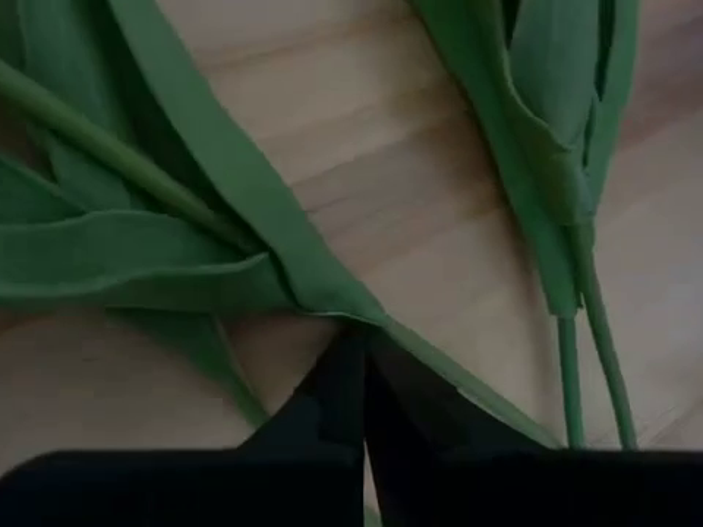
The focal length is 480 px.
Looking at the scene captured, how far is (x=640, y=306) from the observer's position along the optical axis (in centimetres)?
16.8

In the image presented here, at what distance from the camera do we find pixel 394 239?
11.6cm

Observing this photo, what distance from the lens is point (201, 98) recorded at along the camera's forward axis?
86 mm

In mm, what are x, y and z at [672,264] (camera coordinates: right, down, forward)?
(113, 0, 173)

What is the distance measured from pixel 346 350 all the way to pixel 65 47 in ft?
0.236

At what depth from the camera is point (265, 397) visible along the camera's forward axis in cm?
10.6

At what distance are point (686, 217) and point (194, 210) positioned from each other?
0.554ft

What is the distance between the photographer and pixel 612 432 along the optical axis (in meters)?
0.169

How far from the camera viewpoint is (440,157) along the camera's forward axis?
0.118 metres

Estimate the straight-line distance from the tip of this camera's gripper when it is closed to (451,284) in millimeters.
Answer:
32

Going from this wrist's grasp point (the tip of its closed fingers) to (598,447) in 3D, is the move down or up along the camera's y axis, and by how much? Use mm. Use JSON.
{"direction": "down", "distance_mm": 43}

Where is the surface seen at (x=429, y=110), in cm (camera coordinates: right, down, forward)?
(1.8, -3.7, 11.5)

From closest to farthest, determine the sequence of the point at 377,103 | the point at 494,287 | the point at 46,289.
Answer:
the point at 46,289 < the point at 377,103 < the point at 494,287

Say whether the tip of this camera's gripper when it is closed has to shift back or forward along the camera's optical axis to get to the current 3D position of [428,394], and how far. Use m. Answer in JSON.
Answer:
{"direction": "back", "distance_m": 0.037}

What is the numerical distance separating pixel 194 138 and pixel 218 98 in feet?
0.037

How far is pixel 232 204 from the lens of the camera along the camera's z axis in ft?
0.293

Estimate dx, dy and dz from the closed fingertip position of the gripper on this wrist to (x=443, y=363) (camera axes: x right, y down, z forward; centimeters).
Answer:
(2.1, 0.6, 1.6)

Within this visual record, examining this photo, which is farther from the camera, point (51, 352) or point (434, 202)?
point (434, 202)

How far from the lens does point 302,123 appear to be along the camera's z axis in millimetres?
100

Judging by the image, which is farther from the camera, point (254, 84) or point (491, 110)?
point (491, 110)

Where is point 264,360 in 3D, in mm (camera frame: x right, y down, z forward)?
(-20, 22, 104)

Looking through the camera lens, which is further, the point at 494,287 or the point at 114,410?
the point at 494,287

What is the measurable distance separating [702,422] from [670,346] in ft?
0.158

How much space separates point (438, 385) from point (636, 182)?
0.119m

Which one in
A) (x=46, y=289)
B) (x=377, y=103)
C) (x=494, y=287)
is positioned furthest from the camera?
(x=494, y=287)

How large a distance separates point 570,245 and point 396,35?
0.243 ft

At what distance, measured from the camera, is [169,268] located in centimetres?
8.5
